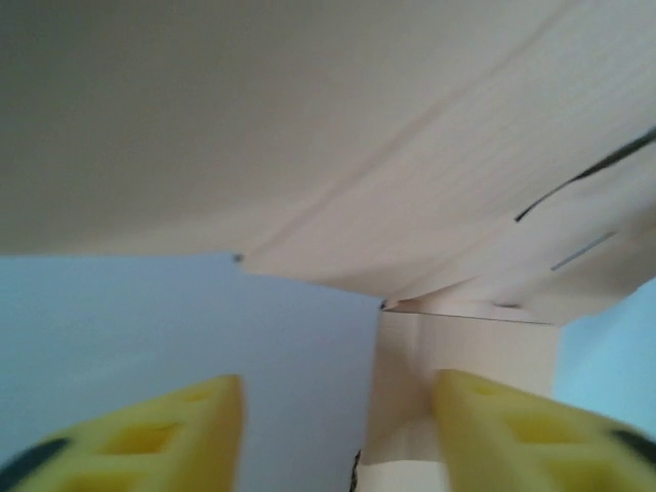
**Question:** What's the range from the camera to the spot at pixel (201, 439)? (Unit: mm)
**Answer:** Maybe 67 millimeters.

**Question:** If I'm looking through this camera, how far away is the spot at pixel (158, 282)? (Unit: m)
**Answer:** 0.126 meters or so.

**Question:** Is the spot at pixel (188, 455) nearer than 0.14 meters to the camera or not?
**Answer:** yes

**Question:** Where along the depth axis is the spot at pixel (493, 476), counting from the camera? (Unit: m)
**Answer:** Maybe 0.062 meters.

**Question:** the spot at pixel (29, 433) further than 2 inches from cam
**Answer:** yes

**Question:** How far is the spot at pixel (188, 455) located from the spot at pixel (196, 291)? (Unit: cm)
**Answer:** I'd say 7.7 centimeters.

